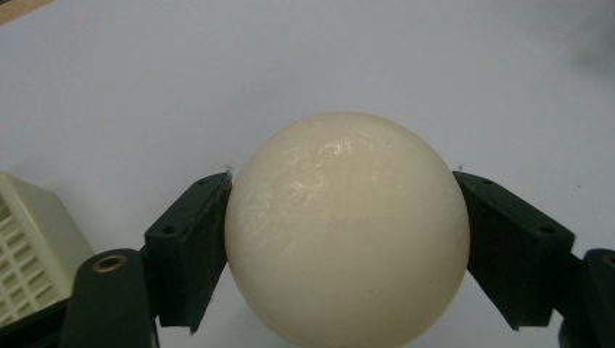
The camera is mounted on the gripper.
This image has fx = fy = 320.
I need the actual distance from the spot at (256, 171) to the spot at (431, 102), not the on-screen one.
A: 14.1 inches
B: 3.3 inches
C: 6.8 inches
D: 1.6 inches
C

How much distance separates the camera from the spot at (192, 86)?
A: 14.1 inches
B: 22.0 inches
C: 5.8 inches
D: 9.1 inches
D

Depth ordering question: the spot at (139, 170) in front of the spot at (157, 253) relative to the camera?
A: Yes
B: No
B

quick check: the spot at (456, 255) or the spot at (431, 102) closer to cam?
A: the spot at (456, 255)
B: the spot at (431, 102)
A

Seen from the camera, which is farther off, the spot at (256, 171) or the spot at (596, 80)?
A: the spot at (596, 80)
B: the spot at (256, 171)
A

